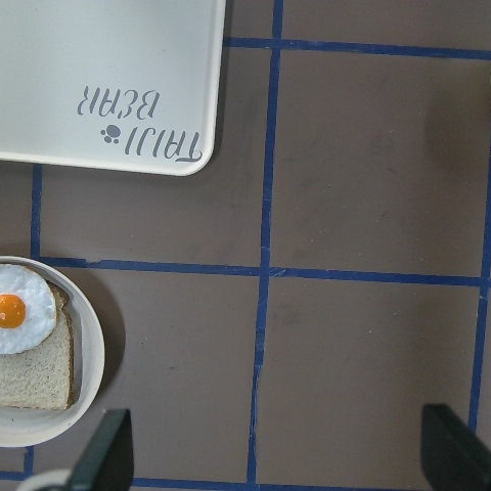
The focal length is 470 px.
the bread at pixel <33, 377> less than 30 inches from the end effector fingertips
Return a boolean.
true

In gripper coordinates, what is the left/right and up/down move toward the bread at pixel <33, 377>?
9.0 inches to the left and 4.4 inches down

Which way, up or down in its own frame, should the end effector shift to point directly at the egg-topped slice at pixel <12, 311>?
down

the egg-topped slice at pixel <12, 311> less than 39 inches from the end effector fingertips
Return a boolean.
true

